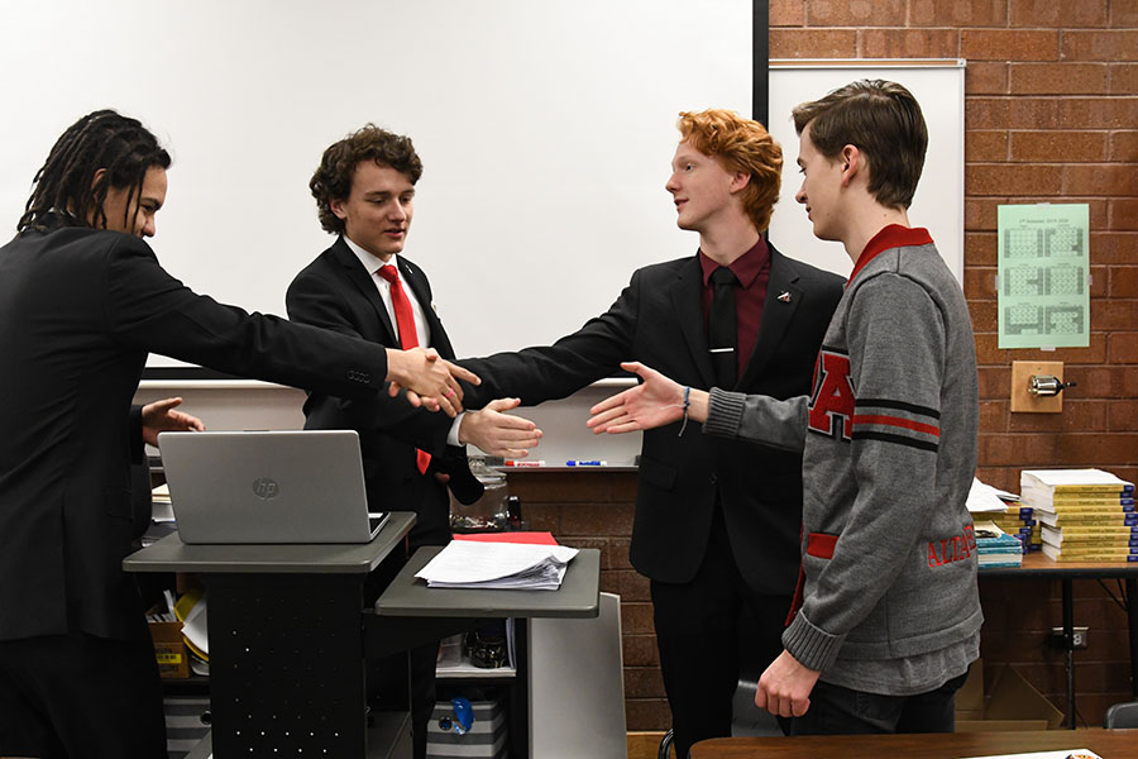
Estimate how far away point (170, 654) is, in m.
2.457
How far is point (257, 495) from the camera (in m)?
1.395
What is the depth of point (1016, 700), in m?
2.838
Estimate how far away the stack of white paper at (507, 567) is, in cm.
146.9
